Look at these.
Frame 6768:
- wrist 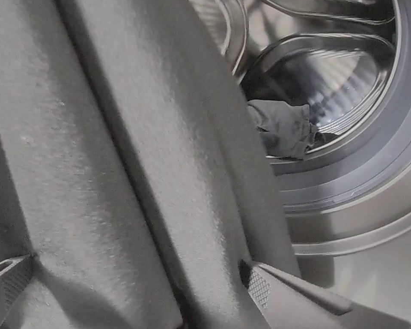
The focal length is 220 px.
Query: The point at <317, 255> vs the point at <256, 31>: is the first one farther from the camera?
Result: No
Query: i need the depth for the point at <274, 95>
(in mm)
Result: About 495 millimeters
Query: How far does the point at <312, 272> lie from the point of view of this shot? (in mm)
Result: About 266 millimeters
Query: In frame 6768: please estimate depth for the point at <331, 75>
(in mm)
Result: About 422 millimeters
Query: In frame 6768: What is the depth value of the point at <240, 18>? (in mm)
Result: About 384 millimeters
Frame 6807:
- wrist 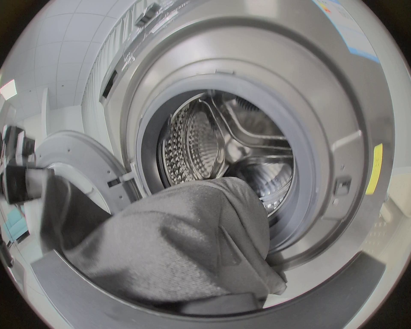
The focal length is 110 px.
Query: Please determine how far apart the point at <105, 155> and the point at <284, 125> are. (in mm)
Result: About 346 millimeters
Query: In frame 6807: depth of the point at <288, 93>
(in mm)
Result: About 80 millimeters
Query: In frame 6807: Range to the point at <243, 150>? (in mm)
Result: About 395 millimeters
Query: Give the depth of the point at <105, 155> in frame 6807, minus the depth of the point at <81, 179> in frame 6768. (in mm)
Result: 151 millimeters
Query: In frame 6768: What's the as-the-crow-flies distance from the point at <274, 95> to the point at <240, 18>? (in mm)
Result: About 182 millimeters
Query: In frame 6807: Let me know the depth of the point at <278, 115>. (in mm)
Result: About 89 millimeters
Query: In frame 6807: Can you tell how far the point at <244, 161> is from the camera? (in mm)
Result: About 414 millimeters
